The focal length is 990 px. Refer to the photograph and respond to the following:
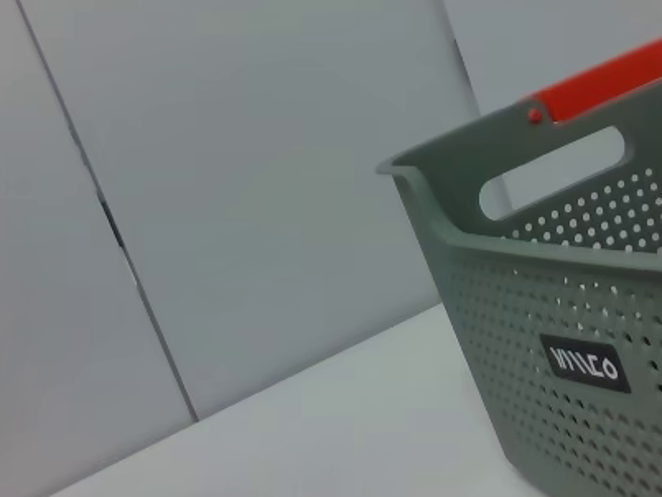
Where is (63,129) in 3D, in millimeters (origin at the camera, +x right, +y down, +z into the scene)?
(-229, -102, 848)

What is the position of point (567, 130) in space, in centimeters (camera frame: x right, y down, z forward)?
(14.9, -7.5, 63.2)

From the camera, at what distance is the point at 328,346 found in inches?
36.99

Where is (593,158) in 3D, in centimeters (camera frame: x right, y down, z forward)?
(22.8, -7.8, 87.0)

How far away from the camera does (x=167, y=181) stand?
2.889 feet

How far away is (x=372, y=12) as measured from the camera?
91.9 centimetres

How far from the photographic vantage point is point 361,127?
0.93m

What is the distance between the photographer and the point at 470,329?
546mm

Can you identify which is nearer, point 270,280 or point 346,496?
point 346,496

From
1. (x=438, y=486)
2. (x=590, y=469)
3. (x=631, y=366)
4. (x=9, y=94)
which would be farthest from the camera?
(x=9, y=94)

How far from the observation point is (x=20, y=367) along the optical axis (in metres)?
0.86

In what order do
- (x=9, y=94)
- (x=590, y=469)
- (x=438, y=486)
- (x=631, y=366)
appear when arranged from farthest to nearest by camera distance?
(x=9, y=94), (x=438, y=486), (x=590, y=469), (x=631, y=366)

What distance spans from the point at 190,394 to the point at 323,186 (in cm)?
22.5

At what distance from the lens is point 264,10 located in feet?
2.91

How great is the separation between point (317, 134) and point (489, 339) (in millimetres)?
430

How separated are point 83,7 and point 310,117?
0.22 meters

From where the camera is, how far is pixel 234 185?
2.950ft

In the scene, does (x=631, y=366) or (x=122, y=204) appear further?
(x=122, y=204)

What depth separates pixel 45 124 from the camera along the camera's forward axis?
0.84 m

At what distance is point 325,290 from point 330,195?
0.09m

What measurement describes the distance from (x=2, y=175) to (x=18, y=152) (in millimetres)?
24

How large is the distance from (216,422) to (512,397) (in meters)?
0.40

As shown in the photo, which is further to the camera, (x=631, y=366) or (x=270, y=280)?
(x=270, y=280)
